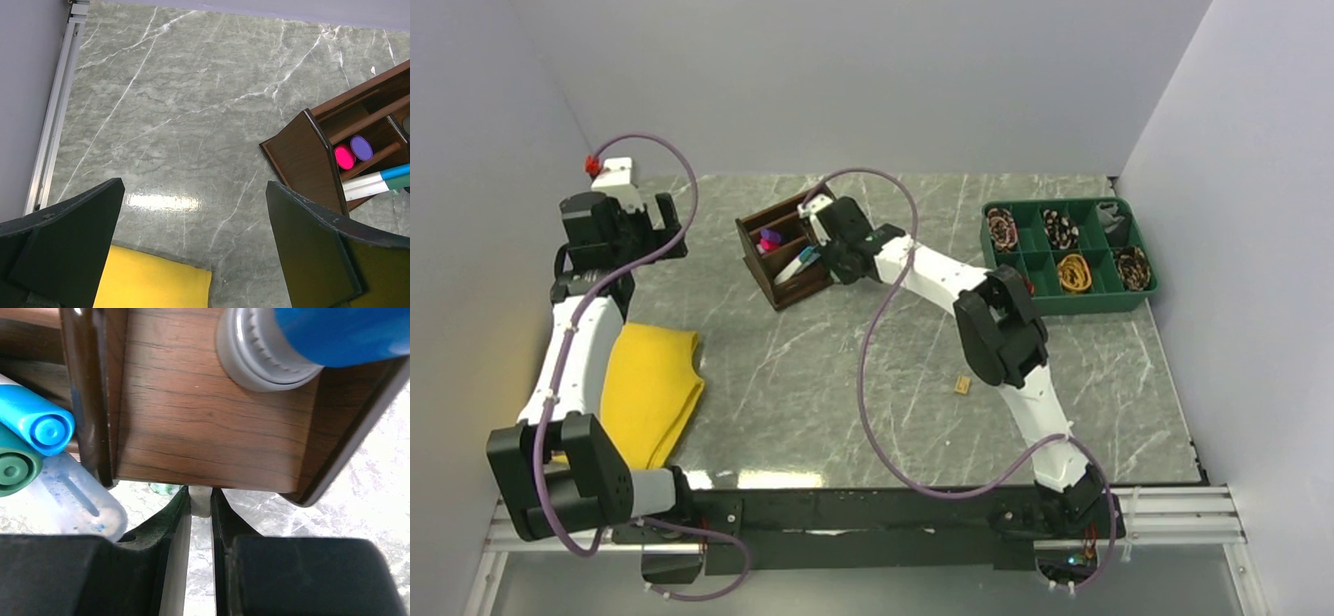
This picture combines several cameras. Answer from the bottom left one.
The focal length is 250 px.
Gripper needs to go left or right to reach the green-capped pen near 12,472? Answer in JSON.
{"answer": "left"}
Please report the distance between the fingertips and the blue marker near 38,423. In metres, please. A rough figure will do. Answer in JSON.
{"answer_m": 0.10}
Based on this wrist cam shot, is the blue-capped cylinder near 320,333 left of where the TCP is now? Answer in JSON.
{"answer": false}
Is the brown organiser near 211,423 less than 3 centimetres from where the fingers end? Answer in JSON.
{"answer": false}
